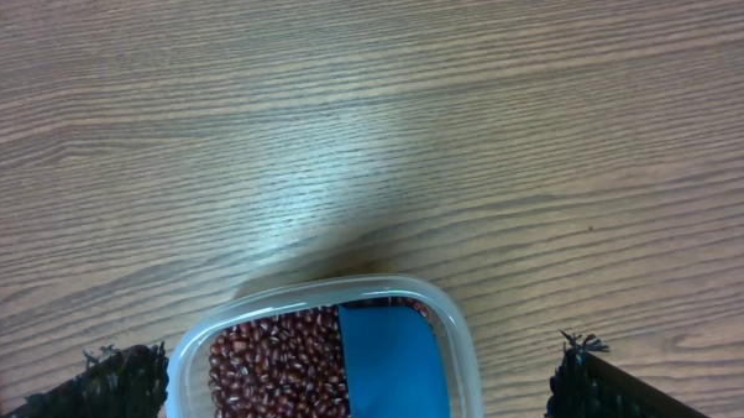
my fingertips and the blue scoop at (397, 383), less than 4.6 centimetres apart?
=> No
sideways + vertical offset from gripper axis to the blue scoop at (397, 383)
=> Right: 1.5 centimetres, then down: 7.9 centimetres
